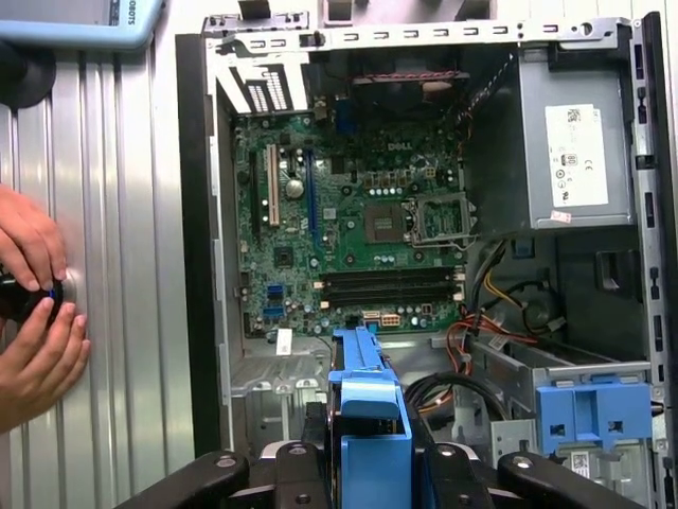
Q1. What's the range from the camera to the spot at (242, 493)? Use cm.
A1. About 9.5 cm.

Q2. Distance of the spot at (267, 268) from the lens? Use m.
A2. About 0.455 m.

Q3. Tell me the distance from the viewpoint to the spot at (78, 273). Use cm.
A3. About 47.1 cm.

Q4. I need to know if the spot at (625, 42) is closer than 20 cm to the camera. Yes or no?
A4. No.

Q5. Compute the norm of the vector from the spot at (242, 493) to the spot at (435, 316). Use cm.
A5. About 38.3 cm.

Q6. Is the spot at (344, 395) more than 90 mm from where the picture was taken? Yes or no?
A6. Yes.

